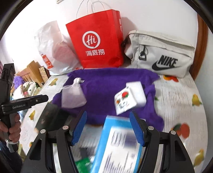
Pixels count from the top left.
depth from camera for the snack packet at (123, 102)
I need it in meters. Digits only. 0.229
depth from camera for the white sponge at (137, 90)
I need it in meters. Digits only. 0.233
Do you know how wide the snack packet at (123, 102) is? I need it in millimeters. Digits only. 62
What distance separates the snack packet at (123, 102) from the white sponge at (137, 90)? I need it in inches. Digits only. 2.1
